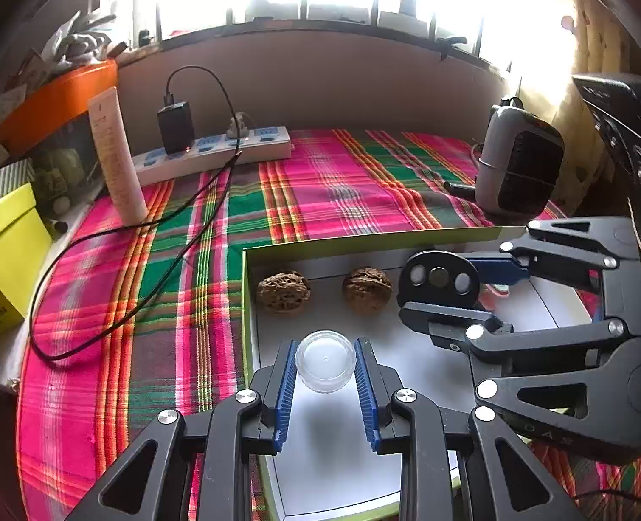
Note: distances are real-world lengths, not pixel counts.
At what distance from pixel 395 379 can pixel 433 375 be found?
6.2 cm

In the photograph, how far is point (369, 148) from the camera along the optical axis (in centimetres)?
36.6

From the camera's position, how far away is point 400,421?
0.067m

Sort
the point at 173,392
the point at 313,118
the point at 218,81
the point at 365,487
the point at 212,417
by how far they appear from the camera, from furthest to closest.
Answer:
the point at 313,118 → the point at 218,81 → the point at 173,392 → the point at 365,487 → the point at 212,417

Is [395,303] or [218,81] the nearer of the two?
[395,303]

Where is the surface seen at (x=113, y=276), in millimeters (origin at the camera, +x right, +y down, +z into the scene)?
(-180, 10, 175)

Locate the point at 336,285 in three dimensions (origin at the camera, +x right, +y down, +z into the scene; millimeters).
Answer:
(11, 16, 174)

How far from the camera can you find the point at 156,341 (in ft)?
0.458

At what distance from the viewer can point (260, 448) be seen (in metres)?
0.062

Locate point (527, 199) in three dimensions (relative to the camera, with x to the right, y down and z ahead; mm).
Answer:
(241, -76, 229)

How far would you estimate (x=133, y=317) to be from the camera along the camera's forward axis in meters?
0.150

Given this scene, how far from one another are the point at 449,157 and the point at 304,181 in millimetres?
272

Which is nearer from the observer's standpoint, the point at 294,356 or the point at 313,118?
the point at 294,356

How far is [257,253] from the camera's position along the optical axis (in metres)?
0.152

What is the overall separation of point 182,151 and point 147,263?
0.191 meters

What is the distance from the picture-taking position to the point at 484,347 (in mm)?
81

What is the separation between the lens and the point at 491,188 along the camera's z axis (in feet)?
0.764

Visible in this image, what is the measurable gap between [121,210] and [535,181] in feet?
1.467

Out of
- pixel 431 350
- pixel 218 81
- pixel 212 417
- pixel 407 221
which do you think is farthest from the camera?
pixel 218 81

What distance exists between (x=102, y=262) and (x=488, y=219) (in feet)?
1.332

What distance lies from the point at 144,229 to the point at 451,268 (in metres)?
0.264

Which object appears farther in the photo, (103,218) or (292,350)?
(103,218)

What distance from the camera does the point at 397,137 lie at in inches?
16.71
